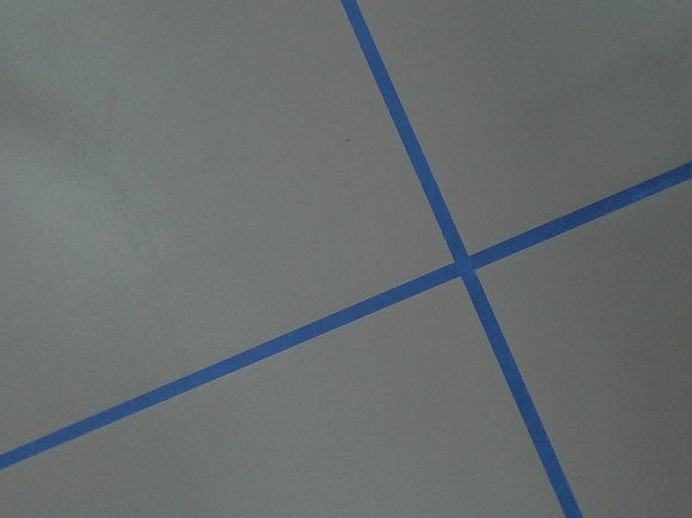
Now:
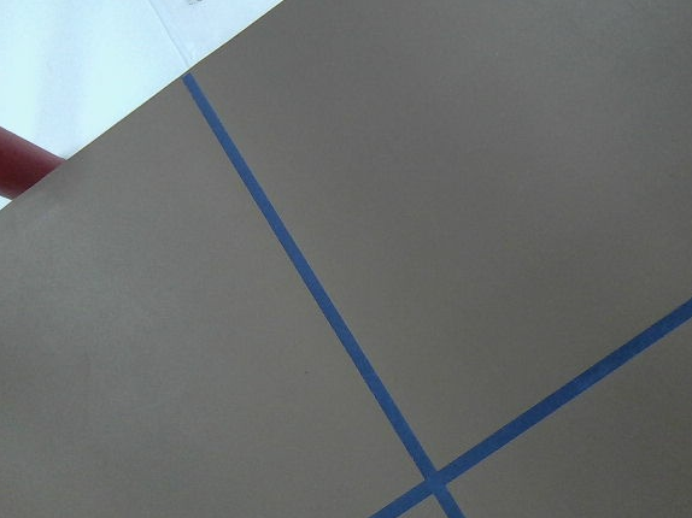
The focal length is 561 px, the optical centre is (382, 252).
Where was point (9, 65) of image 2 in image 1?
out of view
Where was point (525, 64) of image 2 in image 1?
out of view
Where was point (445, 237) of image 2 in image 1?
[524, 21]
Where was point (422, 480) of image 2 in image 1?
[451, 261]
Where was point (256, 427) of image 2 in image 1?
[286, 186]
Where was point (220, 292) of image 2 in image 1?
[267, 43]
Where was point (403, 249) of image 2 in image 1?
[475, 27]
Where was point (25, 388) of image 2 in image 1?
[44, 113]
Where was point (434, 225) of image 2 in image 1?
[515, 6]
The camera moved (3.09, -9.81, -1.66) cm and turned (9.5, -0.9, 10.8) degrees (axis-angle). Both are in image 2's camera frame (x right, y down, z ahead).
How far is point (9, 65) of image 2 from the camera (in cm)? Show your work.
Same point in image 1: out of view, so can't triangulate
Depth ≈ 69.3 cm
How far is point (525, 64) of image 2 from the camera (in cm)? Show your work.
Same point in image 1: out of view, so can't triangulate
Depth ≈ 43.8 cm
